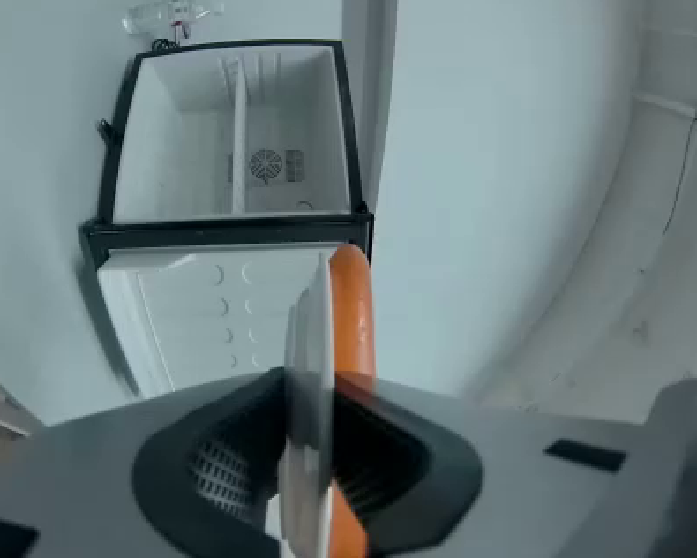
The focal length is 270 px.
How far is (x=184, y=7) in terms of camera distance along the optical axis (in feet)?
1.011

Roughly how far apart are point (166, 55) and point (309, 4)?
644 mm

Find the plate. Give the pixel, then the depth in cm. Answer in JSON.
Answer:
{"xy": [307, 385], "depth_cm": 10.4}

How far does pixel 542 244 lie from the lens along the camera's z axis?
4.793 ft

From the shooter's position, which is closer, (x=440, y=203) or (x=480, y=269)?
(x=440, y=203)

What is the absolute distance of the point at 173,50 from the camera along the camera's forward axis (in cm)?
35.2

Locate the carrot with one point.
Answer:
(348,313)

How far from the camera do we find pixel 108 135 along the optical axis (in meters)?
0.319

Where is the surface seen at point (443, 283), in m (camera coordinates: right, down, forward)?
(0.514, 0.030, 1.449)

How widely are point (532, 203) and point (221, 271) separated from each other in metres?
1.490

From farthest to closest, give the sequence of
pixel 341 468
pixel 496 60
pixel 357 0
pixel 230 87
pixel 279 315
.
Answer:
pixel 496 60 → pixel 357 0 → pixel 230 87 → pixel 279 315 → pixel 341 468

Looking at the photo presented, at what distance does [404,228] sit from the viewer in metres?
1.170

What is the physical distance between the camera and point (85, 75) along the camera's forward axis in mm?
234

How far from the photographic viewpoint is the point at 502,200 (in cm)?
119.3

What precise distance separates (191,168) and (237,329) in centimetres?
43.3

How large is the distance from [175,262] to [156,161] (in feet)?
1.081

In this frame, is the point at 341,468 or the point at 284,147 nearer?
the point at 341,468

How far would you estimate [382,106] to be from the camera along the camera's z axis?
34.89 inches

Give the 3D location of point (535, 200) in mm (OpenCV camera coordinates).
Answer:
(978, -367, 1243)
